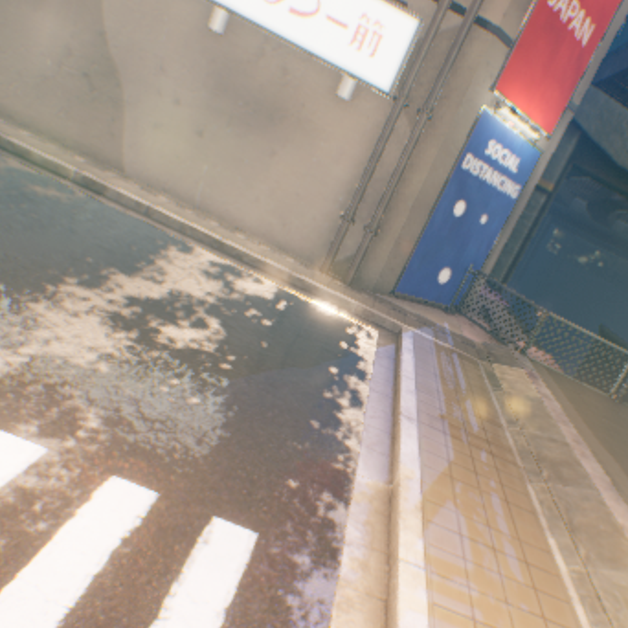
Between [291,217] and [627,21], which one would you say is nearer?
[291,217]

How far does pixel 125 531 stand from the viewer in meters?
3.91

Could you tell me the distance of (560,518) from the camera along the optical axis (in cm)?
589

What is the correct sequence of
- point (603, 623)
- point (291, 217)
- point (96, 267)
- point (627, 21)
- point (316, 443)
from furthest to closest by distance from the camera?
point (627, 21) → point (291, 217) → point (96, 267) → point (316, 443) → point (603, 623)

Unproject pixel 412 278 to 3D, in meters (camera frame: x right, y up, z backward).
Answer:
(2.32, 0.78, -13.33)

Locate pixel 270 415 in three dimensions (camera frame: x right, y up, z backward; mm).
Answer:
(-396, -1069, -6141)

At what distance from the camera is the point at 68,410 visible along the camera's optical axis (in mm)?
4930

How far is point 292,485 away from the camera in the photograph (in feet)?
16.7

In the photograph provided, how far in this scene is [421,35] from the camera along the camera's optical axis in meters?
11.6

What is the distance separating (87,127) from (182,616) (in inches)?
459

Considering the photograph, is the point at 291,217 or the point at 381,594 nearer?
the point at 381,594

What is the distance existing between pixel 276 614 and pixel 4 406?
2.52m

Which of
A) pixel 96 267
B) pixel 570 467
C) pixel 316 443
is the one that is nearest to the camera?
pixel 316 443

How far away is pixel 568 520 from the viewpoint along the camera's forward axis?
587 centimetres

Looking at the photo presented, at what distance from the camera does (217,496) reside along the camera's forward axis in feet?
15.0

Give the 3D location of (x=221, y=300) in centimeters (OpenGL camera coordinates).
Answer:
(-126, 16, -891)

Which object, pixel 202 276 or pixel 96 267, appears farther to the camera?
pixel 202 276

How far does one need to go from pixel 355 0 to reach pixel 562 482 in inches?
375

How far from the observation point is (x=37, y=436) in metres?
4.50

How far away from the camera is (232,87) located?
40.8 ft

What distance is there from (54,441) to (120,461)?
18.0 inches

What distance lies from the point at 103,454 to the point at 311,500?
1645 millimetres

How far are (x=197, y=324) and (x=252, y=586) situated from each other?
4303 millimetres
